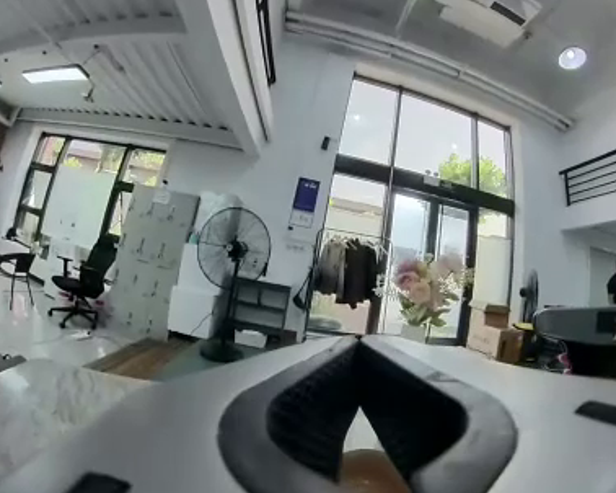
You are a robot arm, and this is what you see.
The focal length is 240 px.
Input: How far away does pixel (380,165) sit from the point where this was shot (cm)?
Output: ~361.3 cm
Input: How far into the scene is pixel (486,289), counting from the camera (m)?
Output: ~3.512 m
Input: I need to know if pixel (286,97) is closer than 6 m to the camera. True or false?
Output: True
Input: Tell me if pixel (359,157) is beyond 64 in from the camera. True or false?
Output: True
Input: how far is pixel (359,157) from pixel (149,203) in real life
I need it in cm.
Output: ~299.5 cm
